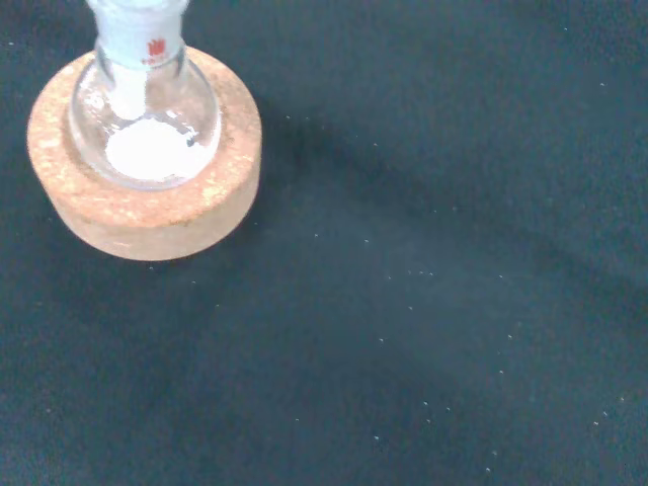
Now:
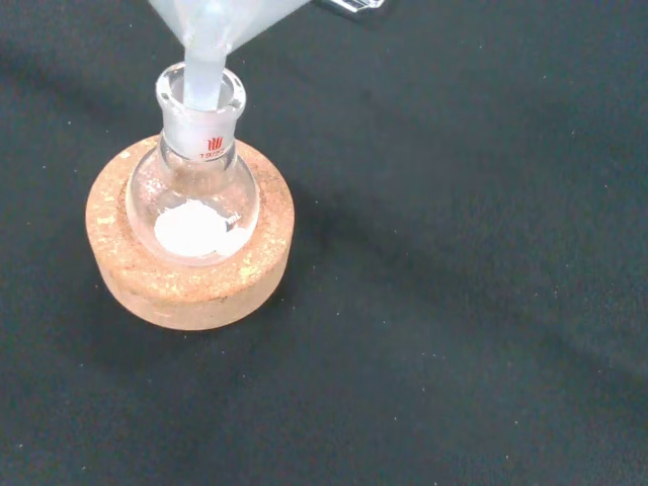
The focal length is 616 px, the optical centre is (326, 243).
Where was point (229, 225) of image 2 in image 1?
[189, 143]
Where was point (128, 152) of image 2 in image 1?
[71, 67]
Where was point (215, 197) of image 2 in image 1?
[169, 112]
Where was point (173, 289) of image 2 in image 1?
[129, 214]
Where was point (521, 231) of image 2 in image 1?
[512, 137]
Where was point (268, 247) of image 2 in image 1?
[234, 165]
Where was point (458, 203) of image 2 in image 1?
[442, 110]
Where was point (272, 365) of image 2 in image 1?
[248, 292]
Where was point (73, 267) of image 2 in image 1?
[23, 200]
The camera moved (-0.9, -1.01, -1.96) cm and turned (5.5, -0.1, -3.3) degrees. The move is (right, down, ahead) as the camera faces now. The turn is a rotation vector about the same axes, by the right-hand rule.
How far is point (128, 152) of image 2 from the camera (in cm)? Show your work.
Same point in image 1: (71, 67)
Lens distortion: small
With the camera's turn undone = (71, 67) rotated by (-5.5, 0.1, 3.3) degrees = (87, 116)
Parallax in x = 87 - 128 = -41 px
Pixels from centre = 87 - 326 = -239 px
Depth = (focal length * move right - pixels from centre * move ahead) / parallax = (616 * (-0.9) - (-239) * (-1.96)) / (-41) = (-554.4 - 468.44) / (-41) = -1022.84 / (-41) = 24.9 cm
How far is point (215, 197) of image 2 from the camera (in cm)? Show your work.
Same point in image 1: (169, 112)
Lens distortion: small
With the camera's turn undone = (169, 112) rotated by (-5.5, 0.1, 3.3) degrees = (179, 164)
Parallax in x = 179 - 215 = -36 px
Pixels from centre = 179 - 326 = -147 px
Depth = (focal length * move right - pixels from centre * move ahead) / parallax = (616 * (-0.9) - (-147) * (-1.96)) / (-36) = (-554.4 - 288.12) / (-36) = -842.52 / (-36) = 23.4 cm
